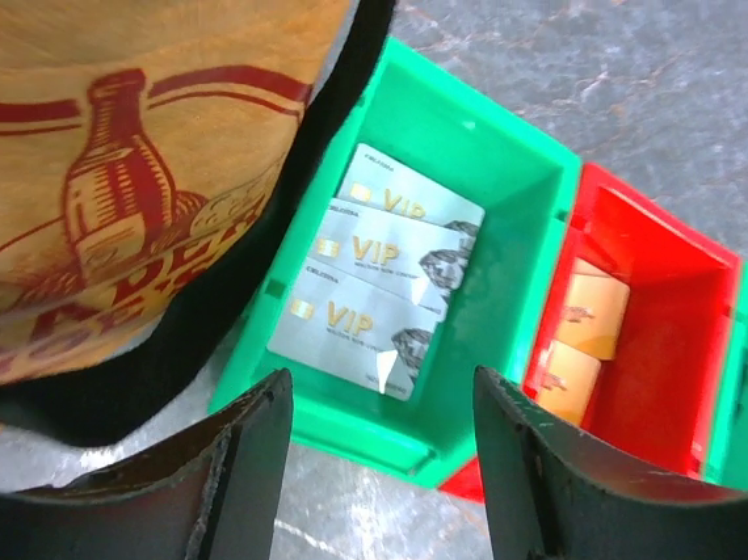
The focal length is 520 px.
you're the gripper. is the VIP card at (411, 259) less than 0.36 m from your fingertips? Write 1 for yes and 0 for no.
1
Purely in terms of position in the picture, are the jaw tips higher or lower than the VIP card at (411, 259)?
lower
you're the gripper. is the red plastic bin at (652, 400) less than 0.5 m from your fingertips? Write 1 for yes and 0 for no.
1
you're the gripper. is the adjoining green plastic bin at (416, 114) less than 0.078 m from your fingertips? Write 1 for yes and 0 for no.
0
